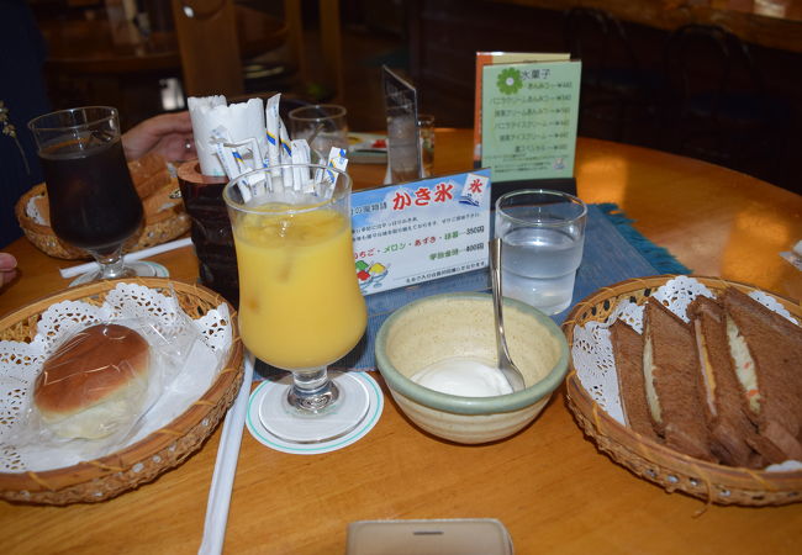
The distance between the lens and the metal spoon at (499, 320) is 55.5cm.
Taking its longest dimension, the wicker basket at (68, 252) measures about 15.9cm.
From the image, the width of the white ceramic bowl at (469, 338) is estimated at 12.4cm.
